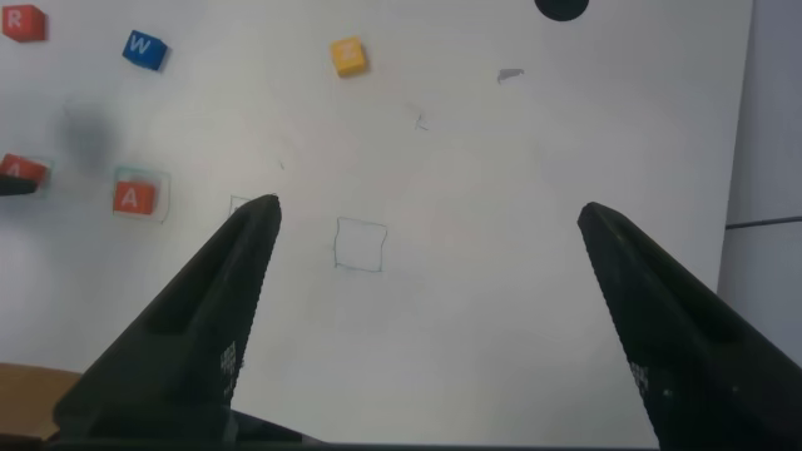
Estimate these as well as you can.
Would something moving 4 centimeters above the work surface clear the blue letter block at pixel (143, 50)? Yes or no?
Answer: Yes
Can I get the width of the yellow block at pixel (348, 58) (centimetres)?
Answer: Roughly 3.0 centimeters
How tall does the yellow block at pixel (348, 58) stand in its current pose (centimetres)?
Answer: Roughly 1.6 centimeters
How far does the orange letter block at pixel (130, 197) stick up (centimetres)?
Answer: Roughly 1.6 centimeters
